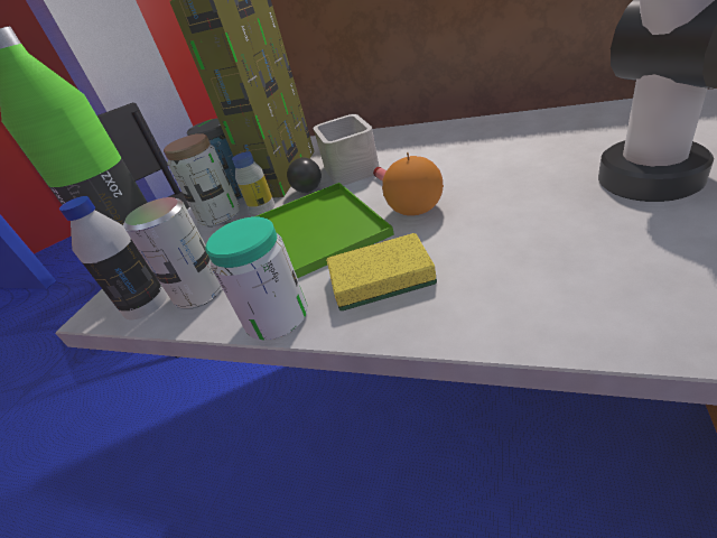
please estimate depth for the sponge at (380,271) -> around 17.3 in
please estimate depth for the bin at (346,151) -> around 25.8 in
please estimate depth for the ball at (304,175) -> around 25.8 in
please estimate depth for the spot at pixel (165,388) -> around 61.1 in
